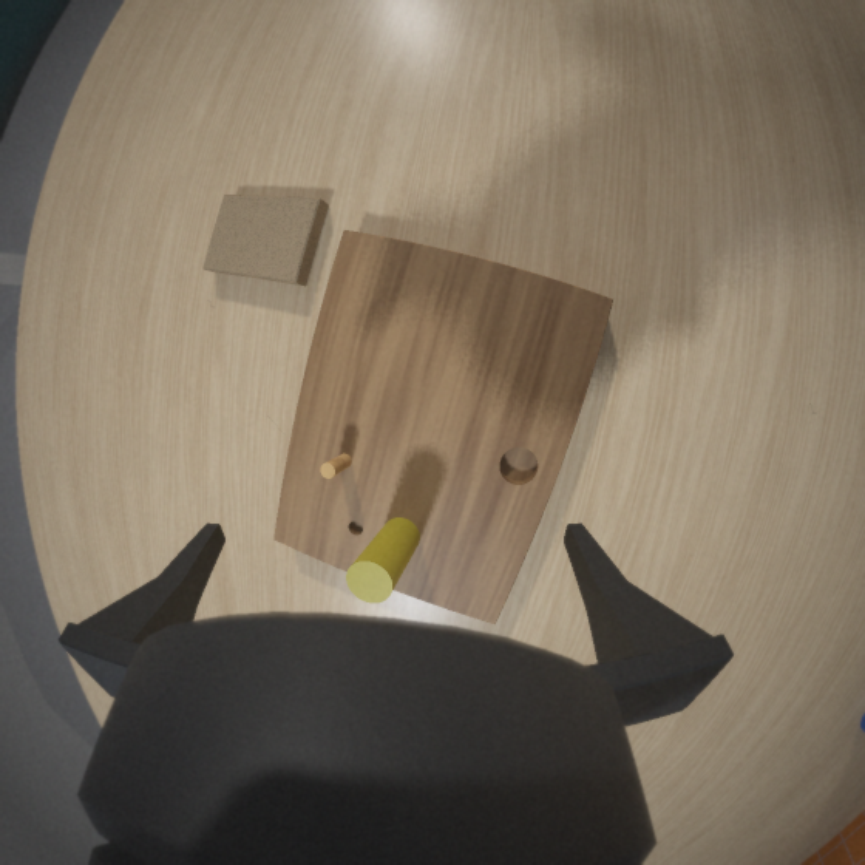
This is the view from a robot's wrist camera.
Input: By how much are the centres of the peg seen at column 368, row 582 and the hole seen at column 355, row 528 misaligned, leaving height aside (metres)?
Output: 0.021 metres
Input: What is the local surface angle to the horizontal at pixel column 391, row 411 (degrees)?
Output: 0°
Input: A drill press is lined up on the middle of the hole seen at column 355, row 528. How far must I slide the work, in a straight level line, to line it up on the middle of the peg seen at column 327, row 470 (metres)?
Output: 0.031 metres
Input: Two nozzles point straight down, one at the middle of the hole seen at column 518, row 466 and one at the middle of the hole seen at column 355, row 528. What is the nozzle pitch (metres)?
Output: 0.078 metres
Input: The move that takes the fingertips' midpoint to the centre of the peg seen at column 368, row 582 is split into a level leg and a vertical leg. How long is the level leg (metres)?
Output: 0.034 metres
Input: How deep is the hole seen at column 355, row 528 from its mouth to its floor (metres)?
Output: 0.004 metres
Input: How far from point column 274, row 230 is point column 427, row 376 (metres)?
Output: 0.106 metres
